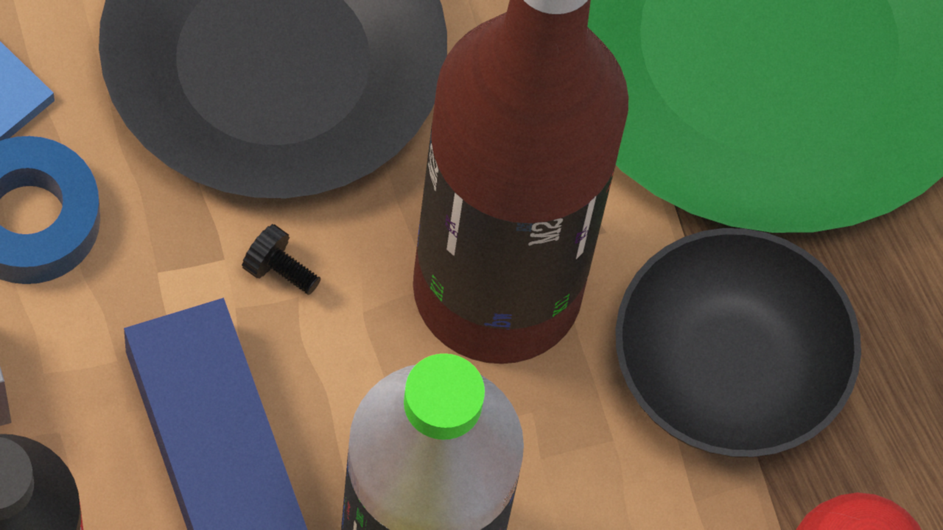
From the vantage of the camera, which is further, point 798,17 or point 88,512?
point 798,17

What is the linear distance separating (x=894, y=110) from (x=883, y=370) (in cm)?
12.6

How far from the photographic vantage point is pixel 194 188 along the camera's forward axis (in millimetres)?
1483

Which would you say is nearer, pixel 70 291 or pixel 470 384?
pixel 470 384

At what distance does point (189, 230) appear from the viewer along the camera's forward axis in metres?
1.48

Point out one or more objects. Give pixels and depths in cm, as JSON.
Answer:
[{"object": "bowl", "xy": [738, 342], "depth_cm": 146.6}, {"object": "bottle", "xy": [432, 451], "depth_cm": 126.7}]

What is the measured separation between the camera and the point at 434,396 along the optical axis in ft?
4.10

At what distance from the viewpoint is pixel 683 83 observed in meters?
1.52

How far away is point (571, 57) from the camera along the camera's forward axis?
1246 millimetres

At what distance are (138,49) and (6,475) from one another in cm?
27.9

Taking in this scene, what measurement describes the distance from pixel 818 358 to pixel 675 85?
0.15 m

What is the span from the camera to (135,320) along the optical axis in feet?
4.78

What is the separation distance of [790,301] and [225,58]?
0.912ft

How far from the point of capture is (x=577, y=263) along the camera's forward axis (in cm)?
138.4

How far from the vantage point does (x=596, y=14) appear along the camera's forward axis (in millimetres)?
1518

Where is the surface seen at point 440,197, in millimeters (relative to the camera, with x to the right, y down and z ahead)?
(-12, -27, 1344)

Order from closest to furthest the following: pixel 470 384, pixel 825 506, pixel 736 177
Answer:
1. pixel 470 384
2. pixel 825 506
3. pixel 736 177

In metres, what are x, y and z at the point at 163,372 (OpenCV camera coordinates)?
(-0.132, 0.046, 1.417)
